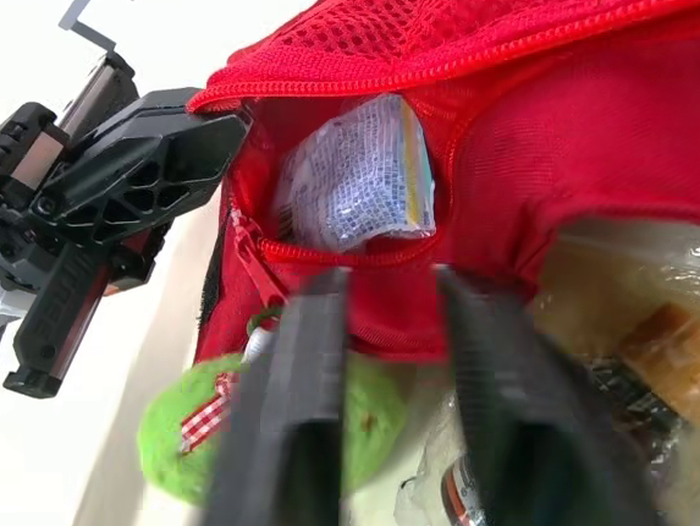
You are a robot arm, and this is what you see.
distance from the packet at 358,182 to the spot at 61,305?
Around 9.7 cm.
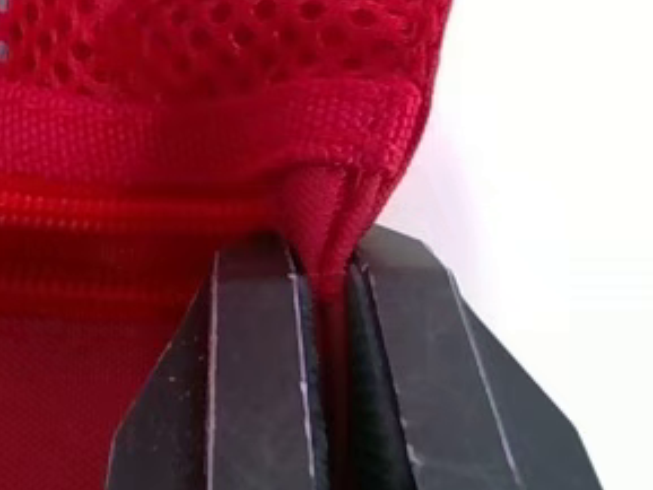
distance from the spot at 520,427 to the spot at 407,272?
Around 1.7 cm.
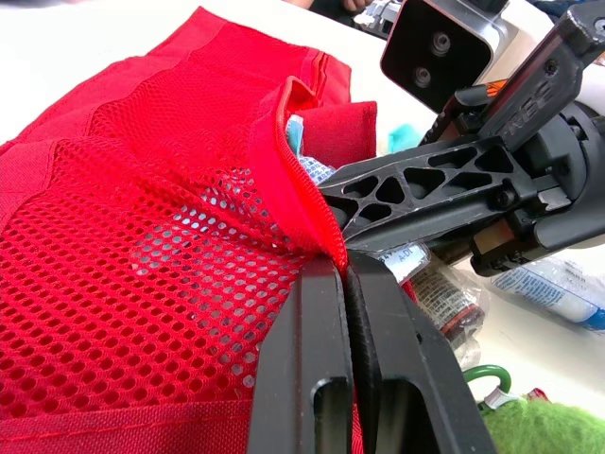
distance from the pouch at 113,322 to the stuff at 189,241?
Around 3.3 cm.
